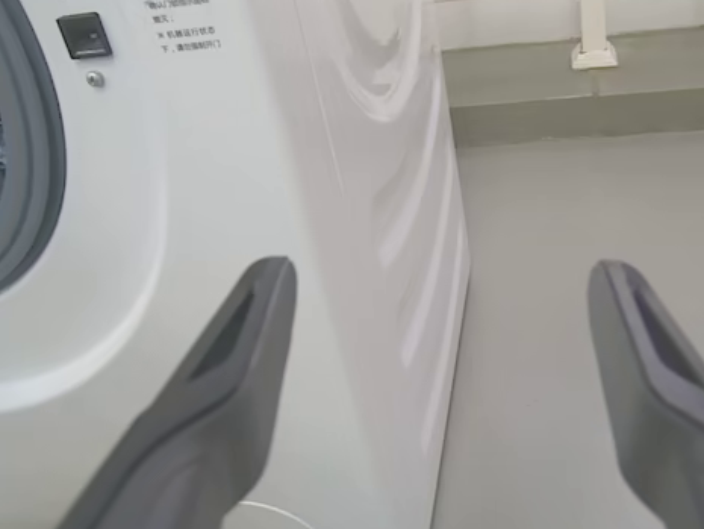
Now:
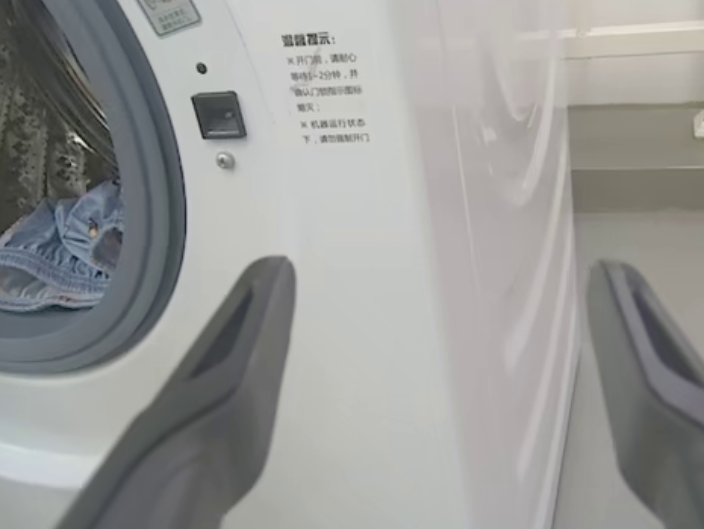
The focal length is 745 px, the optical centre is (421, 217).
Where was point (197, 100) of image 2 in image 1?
[62, 23]
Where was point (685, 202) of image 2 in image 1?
[567, 130]
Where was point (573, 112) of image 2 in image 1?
[453, 51]
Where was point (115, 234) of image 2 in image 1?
[0, 168]
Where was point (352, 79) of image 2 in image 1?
out of view
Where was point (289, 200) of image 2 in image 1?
[156, 109]
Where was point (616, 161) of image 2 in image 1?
[499, 96]
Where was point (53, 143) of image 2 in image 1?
out of view
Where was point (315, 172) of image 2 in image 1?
[176, 80]
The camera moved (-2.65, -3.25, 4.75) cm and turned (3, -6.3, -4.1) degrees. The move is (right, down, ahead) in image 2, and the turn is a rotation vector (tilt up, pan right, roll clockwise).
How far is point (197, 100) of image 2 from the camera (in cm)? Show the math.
Same point in image 1: (62, 23)
Lens distortion: small
Without the rotation = (62, 23) rotated by (-3, 6.3, 4.1) degrees = (174, 51)
Parallax in y = 51 - 100 = -49 px
Pixels from centre = 51 - 217 = -166 px
Depth = (focal length * move down - pixels from centre * move ahead) / parallax = (745 * (-3.25) - (-166) * 4.75) / (-49) = (-2421.25 - (-788.5)) / (-49) = -1632.75 / (-49) = 33.3 cm
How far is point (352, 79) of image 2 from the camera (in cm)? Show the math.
Same point in image 1: out of view, so can't triangulate
Depth by eye ≈ 28.2 cm
